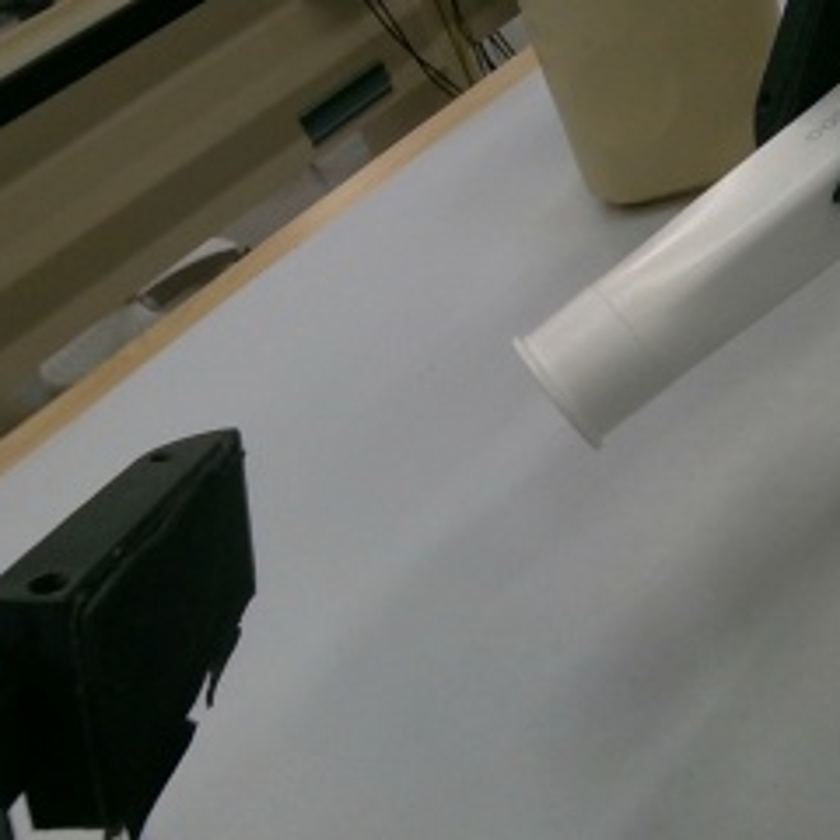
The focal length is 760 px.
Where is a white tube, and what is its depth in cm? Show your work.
Location: (761, 236)
Edge pixels: (693, 205), (773, 306)
Size in the image = √((773 − 693)² + (306 − 205)²) = 129 px
Real size ≈ 2.3 cm
Depth = focal length × real size / size in the image = 760 × 2.3 / 129 = 13.6 cm
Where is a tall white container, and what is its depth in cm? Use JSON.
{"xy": [652, 61], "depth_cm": 26.0}
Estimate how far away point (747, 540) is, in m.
0.183
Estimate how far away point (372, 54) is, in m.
1.478
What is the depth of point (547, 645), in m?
0.186
